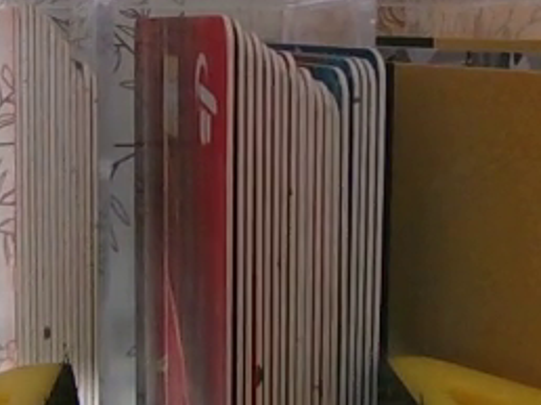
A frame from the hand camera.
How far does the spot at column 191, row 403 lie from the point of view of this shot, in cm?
10.1 cm
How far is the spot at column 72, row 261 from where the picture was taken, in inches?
4.1 in
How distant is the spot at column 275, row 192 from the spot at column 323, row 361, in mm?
19 mm
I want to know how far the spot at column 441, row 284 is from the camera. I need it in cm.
9.7 cm
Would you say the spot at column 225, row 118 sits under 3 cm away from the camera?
No
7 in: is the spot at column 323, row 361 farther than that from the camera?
No
